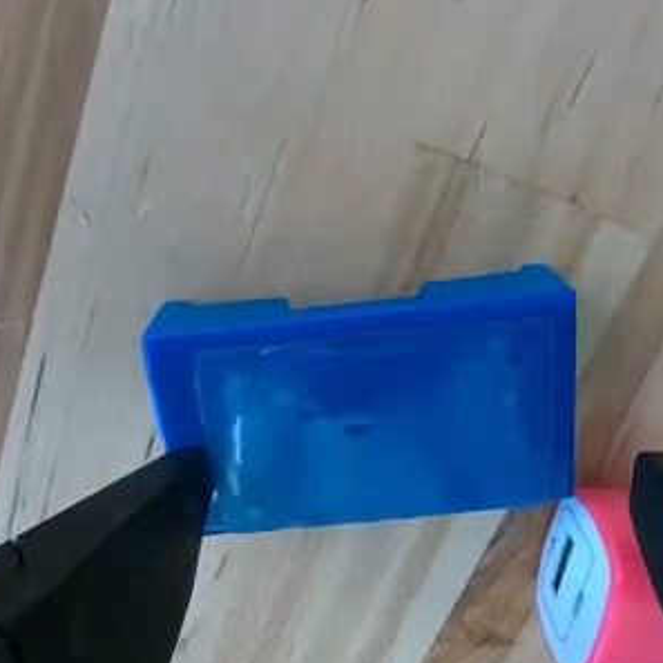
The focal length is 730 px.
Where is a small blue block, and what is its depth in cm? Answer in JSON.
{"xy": [376, 409], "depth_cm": 10.7}
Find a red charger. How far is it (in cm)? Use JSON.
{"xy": [619, 659], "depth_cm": 10.9}
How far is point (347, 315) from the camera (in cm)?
10.3
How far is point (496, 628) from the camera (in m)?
0.143
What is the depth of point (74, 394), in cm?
12.0
